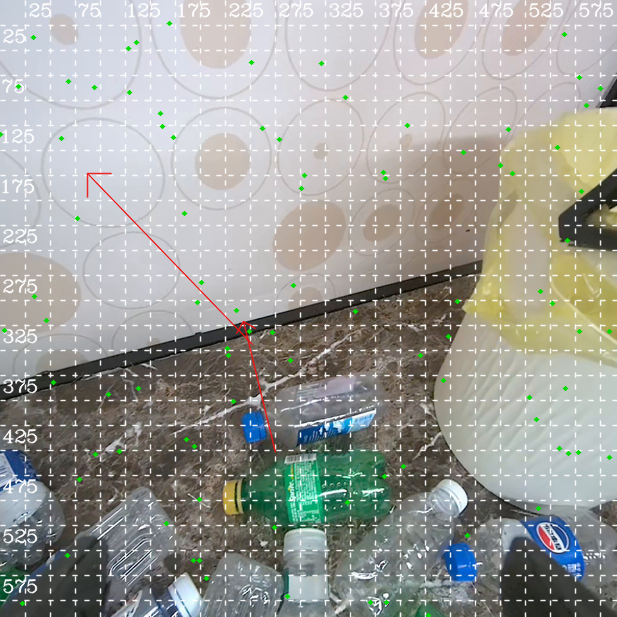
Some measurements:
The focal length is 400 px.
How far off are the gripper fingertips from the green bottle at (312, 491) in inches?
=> About 11.3 inches
